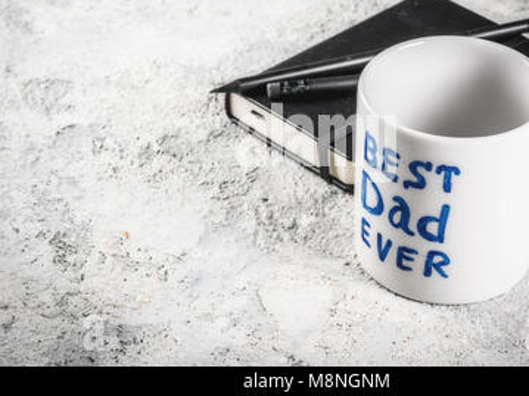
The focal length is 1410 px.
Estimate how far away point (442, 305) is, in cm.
59.0
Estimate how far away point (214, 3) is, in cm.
81.0
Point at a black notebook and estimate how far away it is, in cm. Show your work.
Pixel: (352, 41)
Edges: (264, 139), (515, 15)
Apparent size = sqrt((515 - 264)^2 + (139 - 15)^2) = 280 px
Real size ≈ 13.5 cm
Distance = focal length * real size / apparent size = 1410 * 13.5 / 280 = 68.0 cm
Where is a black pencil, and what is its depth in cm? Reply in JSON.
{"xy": [352, 80], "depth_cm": 67.0}
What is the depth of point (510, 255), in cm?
57.5
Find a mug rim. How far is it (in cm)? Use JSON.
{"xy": [453, 137], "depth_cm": 55.3}
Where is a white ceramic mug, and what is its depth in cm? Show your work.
Pixel: (463, 167)
Edges: (436, 302), (487, 43)
Apparent size = sqrt((487 - 436)^2 + (302 - 43)^2) = 264 px
Real size ≈ 10.6 cm
Distance = focal length * real size / apparent size = 1410 * 10.6 / 264 = 56.6 cm
